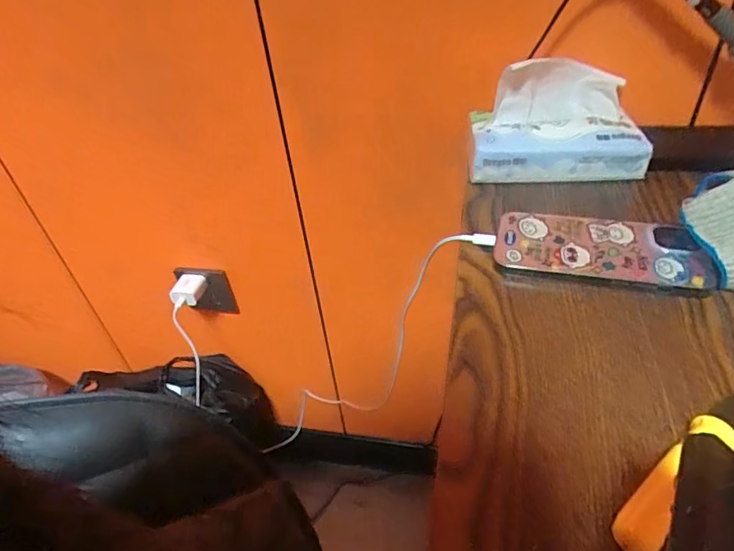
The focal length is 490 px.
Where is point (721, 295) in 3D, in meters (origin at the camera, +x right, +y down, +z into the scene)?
(0.231, 0.013, 0.318)

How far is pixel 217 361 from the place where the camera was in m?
0.887

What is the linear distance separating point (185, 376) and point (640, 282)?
0.810 meters

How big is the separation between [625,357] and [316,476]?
2.755ft

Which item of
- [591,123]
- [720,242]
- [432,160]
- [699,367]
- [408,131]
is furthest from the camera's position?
[432,160]

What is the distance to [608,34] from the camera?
1.370 feet

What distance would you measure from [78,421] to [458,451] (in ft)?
1.319

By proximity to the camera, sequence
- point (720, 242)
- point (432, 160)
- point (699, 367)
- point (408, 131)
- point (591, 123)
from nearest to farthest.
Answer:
1. point (699, 367)
2. point (720, 242)
3. point (591, 123)
4. point (408, 131)
5. point (432, 160)

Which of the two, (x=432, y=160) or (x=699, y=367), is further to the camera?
(x=432, y=160)

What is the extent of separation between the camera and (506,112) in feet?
1.414

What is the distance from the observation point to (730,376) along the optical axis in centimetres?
27.5

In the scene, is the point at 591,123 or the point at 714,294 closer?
the point at 714,294

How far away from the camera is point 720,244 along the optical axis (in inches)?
12.28

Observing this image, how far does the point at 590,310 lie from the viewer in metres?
0.321

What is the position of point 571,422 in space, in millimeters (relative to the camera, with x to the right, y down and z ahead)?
(112, 80, 266)

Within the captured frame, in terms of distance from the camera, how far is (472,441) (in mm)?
262

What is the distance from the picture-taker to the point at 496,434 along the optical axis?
26.4cm

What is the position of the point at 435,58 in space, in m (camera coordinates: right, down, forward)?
(0.059, -0.188, 0.423)

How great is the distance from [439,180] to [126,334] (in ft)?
1.840

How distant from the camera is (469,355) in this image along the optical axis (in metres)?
0.301

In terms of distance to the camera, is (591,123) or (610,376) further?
(591,123)

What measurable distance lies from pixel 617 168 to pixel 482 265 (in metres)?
0.158

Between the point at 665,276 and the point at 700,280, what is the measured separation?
2.1cm
